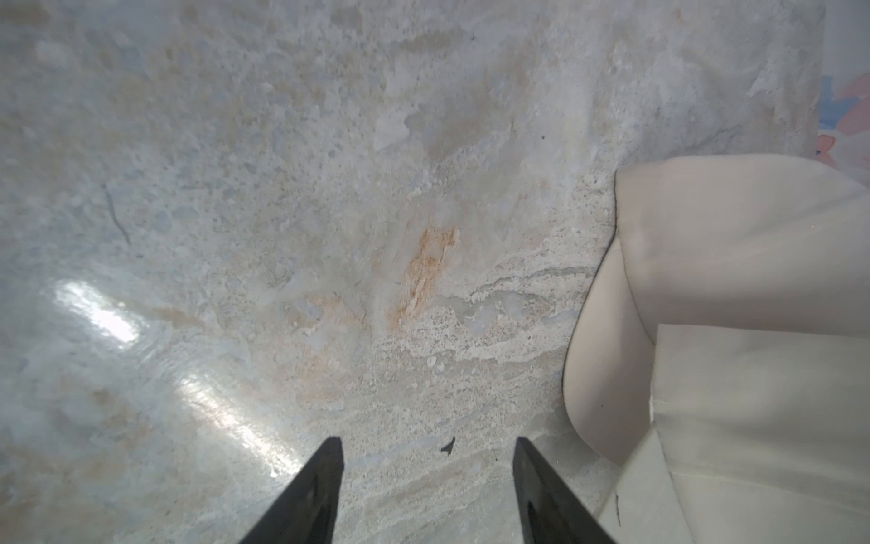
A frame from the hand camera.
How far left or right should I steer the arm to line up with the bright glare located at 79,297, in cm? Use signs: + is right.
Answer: -11.9
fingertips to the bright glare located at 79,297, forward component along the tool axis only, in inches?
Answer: 1.1
